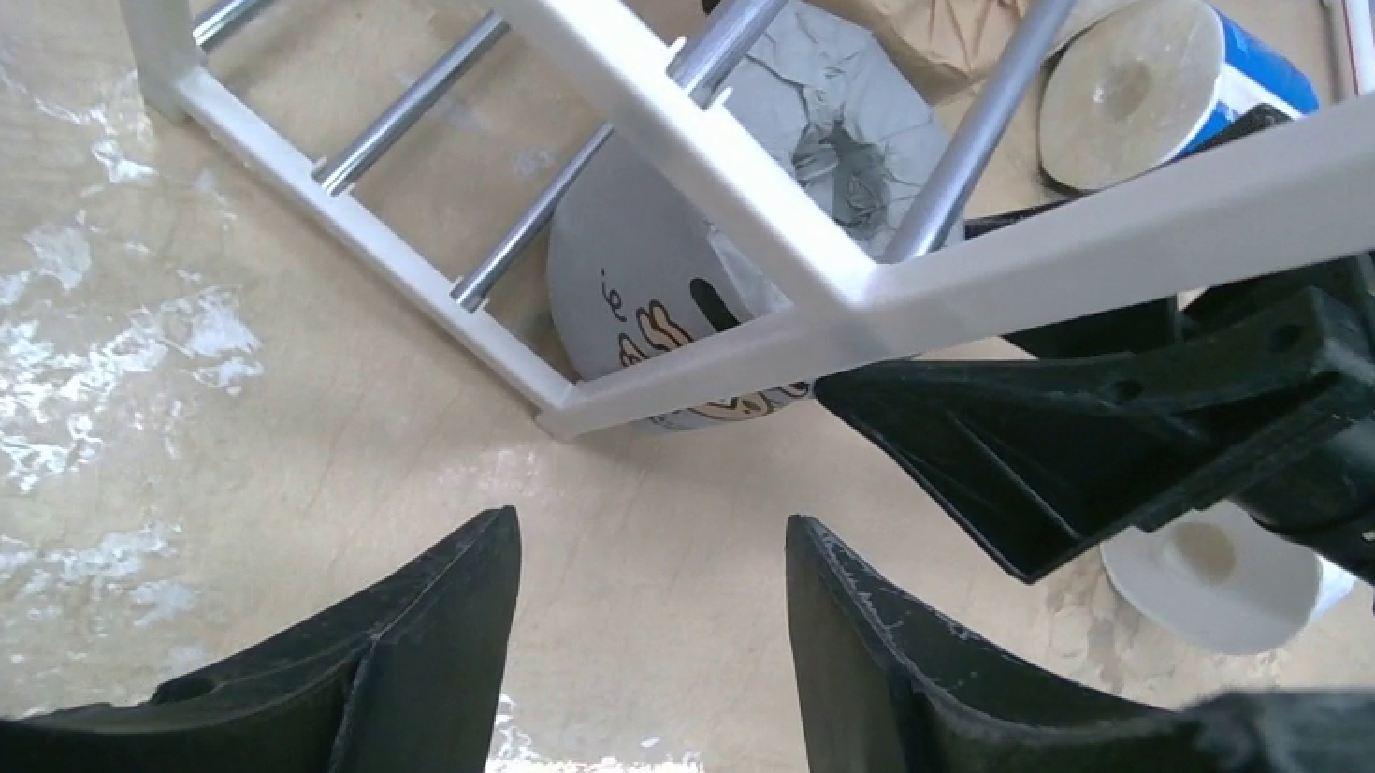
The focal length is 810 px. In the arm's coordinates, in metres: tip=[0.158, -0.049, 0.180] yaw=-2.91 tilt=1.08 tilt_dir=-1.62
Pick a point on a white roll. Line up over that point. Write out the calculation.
White roll: at (1213, 575)
Spot straight below the gripper: (447, 527)
Offset right in the image ≈ 0.387 m
Offset up in the image ≈ -0.021 m
Image right, in the arm's axes = (cos(yaw), sin(yaw)) = (cos(-2.91), sin(-2.91)) = (-0.973, -0.230)
Image up, in the arm's axes = (-sin(yaw), cos(yaw)) = (0.230, -0.973)
Move = offset right × image right + offset up × image up = 0.387 × (-0.973, -0.230) + (-0.021) × (0.230, -0.973) = (-0.381, -0.069) m
Goal = tip + move = (0.158, -0.049) + (-0.381, -0.069) = (-0.223, -0.118) m
Distance to move = √((-0.381)² + (-0.069)²) = 0.387 m
Lined up to begin with (within 0.02 m)? 0.387 ≥ 0.02, so no
